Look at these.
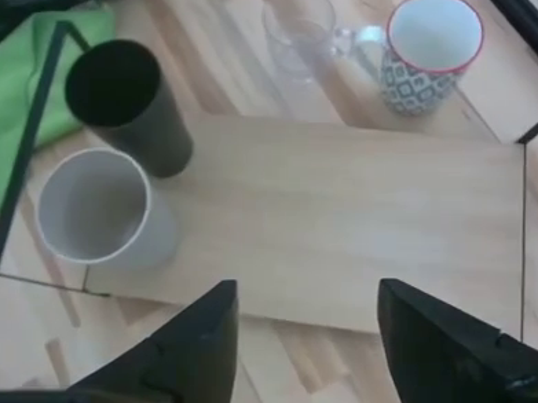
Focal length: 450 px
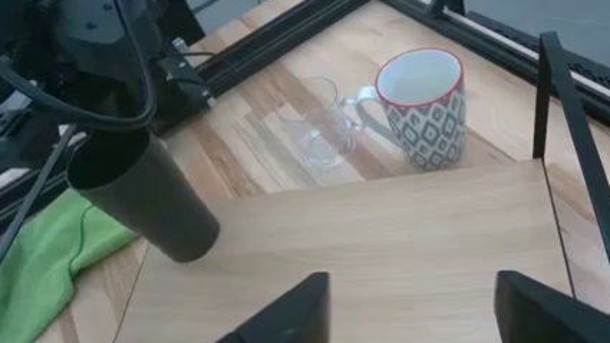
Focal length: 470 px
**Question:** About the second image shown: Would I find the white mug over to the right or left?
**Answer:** right

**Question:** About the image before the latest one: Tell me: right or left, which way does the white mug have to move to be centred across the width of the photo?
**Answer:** right

